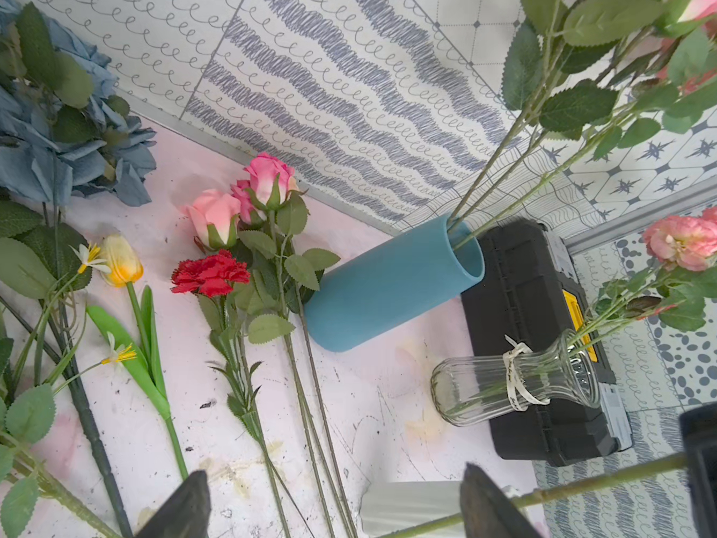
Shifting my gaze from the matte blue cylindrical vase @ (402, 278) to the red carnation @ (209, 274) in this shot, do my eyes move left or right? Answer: left
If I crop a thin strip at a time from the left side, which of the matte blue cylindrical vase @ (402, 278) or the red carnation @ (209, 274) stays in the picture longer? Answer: the matte blue cylindrical vase
